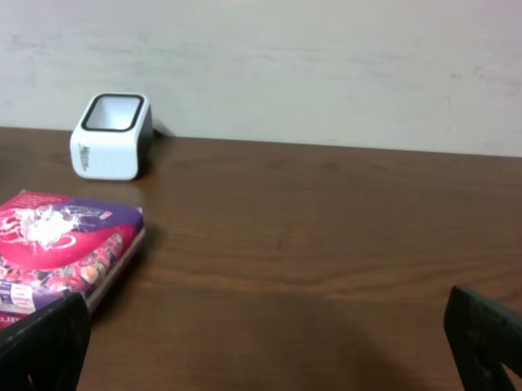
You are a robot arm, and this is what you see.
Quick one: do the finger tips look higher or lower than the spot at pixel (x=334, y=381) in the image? higher
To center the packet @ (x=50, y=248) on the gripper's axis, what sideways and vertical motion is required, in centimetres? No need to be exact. 17 to the left; 8 down
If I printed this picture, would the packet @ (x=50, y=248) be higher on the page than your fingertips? yes
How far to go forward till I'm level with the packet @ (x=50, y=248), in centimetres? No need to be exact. 16
